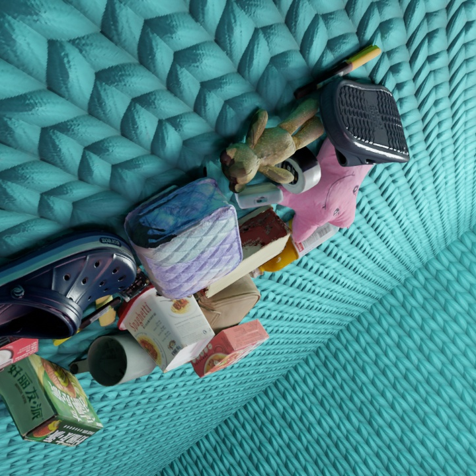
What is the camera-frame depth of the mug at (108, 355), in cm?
105.3
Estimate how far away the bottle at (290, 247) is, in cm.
109.9
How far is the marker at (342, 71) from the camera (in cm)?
74.6
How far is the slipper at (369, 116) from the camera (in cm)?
82.7
